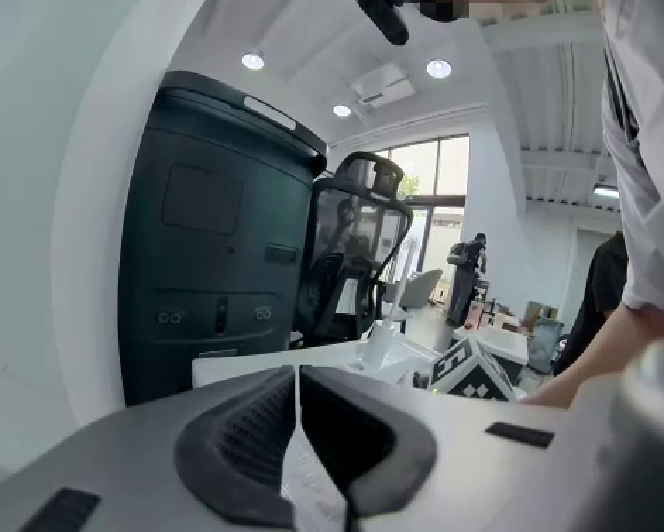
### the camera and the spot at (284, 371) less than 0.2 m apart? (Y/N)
Y.

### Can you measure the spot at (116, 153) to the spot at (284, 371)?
26.3 cm.

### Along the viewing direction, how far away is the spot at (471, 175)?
401.8 cm.

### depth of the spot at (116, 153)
13.5 cm.

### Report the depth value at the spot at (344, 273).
88.1 cm.

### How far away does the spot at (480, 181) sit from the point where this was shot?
391.8 cm.

